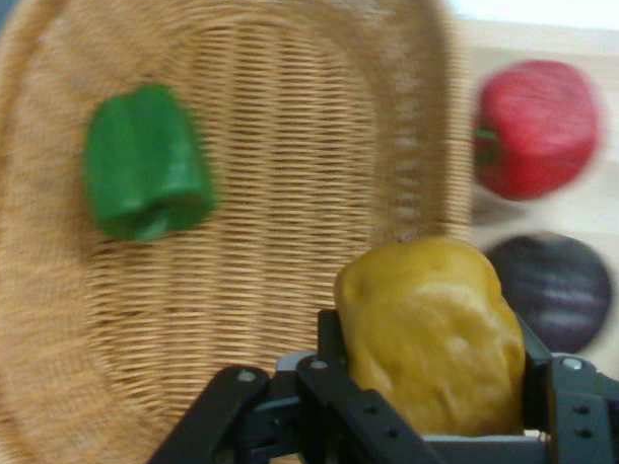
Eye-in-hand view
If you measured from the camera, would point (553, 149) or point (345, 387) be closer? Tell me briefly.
point (345, 387)
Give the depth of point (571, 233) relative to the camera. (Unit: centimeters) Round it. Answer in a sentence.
It's 38cm away.
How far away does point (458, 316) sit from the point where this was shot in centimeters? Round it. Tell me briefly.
Around 15cm.
